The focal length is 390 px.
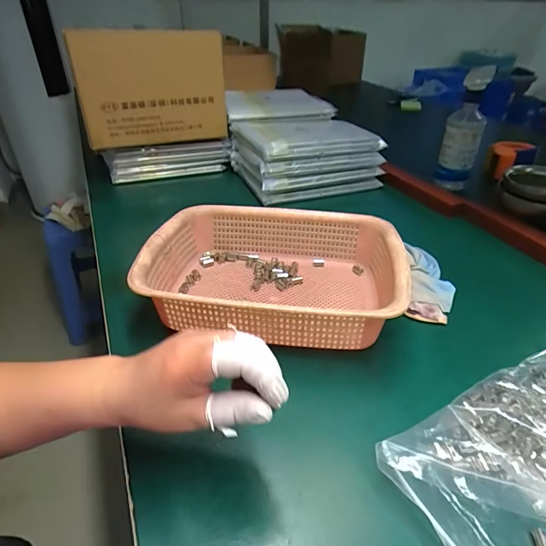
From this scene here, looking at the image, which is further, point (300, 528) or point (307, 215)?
point (307, 215)

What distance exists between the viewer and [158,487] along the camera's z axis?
295 millimetres

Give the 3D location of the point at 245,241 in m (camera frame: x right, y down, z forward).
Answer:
(-0.040, -0.045, 0.564)

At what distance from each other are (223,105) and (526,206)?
1.922ft

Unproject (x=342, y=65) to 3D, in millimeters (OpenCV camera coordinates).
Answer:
(241, -724, 1347)

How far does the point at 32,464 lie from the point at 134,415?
723mm

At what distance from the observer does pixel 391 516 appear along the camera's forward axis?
0.282m

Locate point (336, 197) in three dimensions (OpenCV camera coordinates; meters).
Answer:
(0.127, -0.151, 0.771)

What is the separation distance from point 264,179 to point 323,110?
263 millimetres

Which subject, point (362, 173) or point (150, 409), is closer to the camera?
point (150, 409)

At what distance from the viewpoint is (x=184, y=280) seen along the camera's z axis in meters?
0.503

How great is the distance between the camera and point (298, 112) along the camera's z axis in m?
0.831

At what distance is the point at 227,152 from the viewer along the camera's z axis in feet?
2.780

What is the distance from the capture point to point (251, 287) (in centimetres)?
50.2

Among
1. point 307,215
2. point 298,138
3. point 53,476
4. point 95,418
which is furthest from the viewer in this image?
point 53,476

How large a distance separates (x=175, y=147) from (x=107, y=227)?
0.768 feet

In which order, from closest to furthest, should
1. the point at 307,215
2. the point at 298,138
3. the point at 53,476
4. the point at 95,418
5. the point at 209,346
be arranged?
the point at 209,346, the point at 95,418, the point at 307,215, the point at 298,138, the point at 53,476

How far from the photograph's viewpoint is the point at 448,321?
1.532 feet

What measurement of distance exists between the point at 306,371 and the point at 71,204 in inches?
48.09

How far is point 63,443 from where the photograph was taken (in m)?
0.803

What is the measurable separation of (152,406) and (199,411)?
0.101 feet

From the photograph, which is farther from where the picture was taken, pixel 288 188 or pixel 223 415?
pixel 288 188

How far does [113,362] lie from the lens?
0.925 ft
